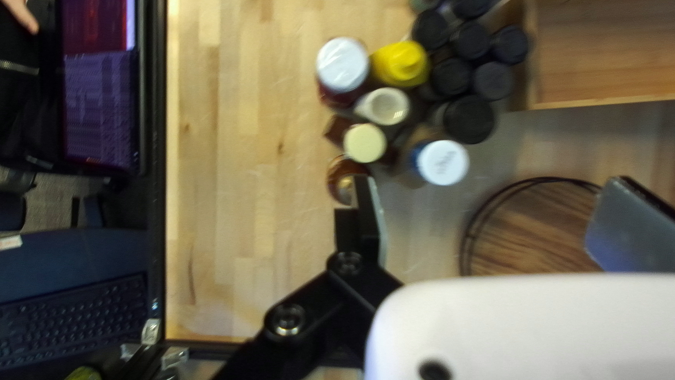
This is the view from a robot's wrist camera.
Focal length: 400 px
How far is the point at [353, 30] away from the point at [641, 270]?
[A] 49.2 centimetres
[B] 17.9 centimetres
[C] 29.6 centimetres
A

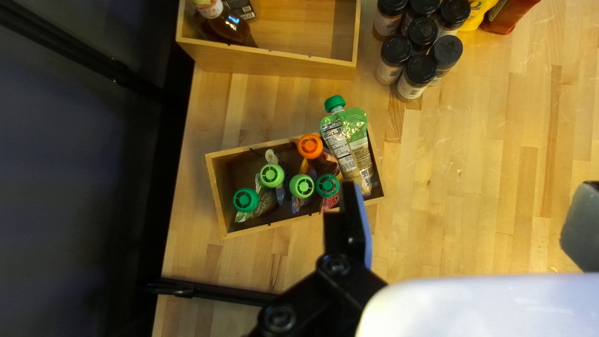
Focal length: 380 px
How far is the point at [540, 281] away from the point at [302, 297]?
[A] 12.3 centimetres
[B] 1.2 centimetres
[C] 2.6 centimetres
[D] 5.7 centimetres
D

